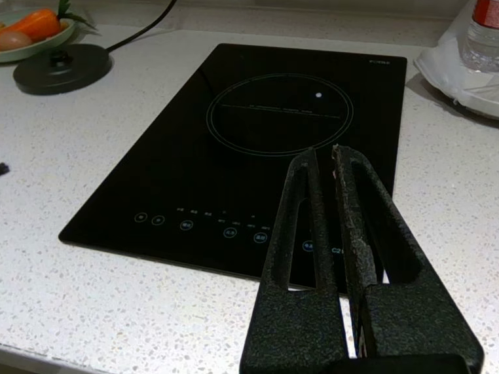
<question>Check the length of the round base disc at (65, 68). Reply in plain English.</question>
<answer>About 13.9 cm.</answer>
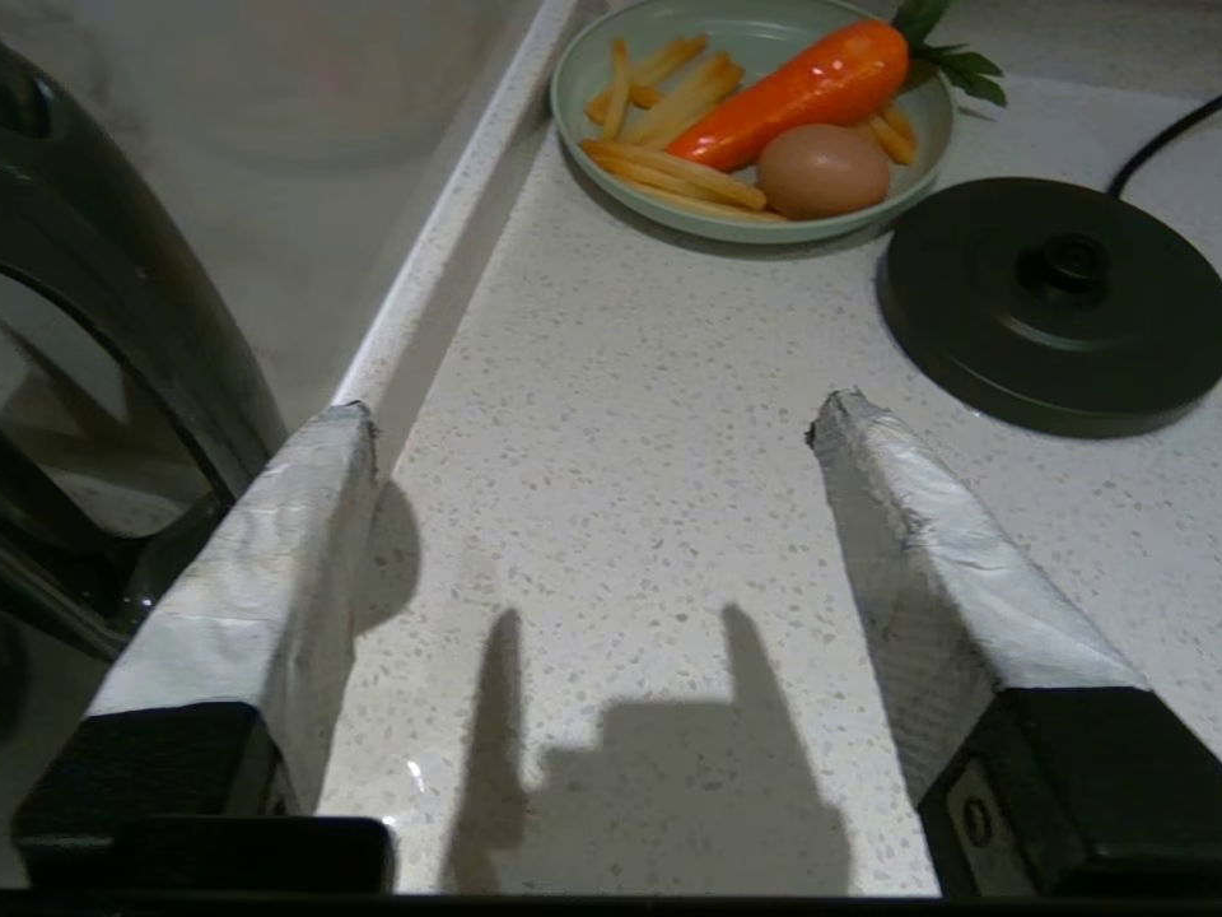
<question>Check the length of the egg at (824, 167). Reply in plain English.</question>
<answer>About 5.7 cm.</answer>
